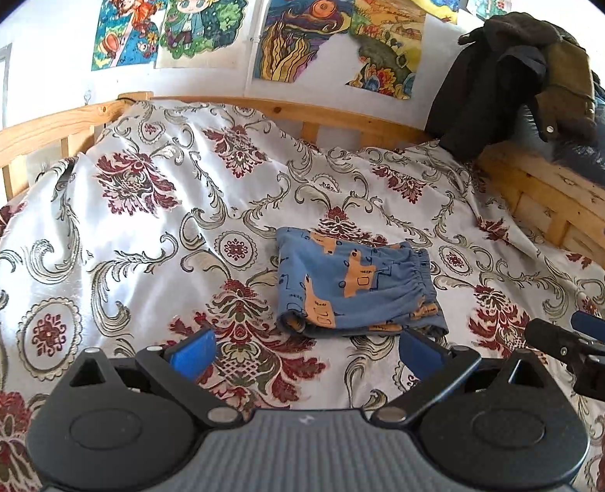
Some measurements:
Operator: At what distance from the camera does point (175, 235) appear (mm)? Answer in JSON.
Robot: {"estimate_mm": 377}
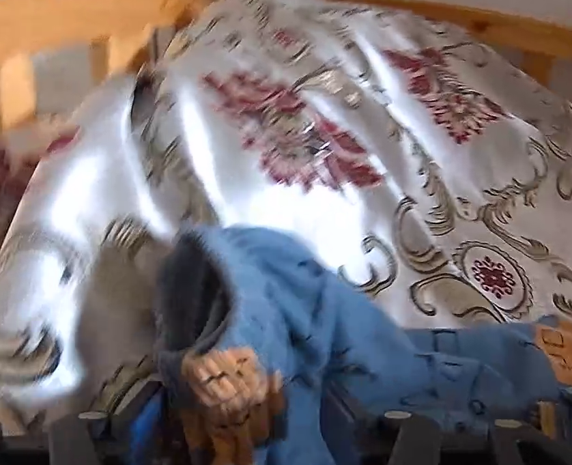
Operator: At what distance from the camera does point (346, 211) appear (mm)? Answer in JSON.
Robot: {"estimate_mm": 350}
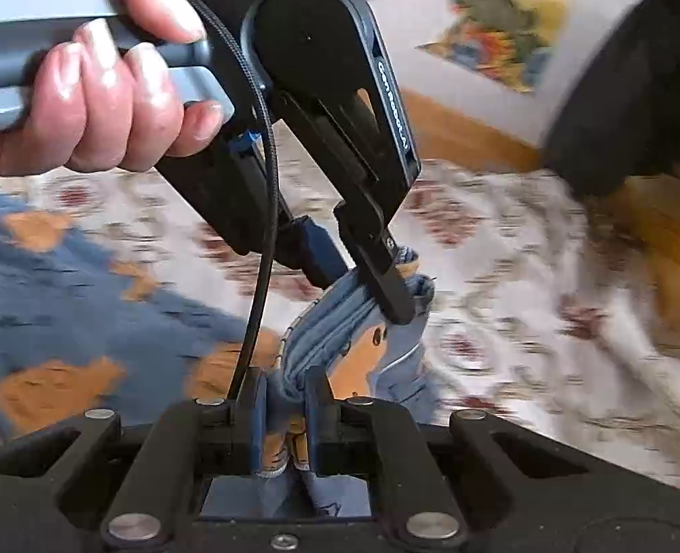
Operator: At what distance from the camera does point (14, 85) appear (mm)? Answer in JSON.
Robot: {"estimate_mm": 110}
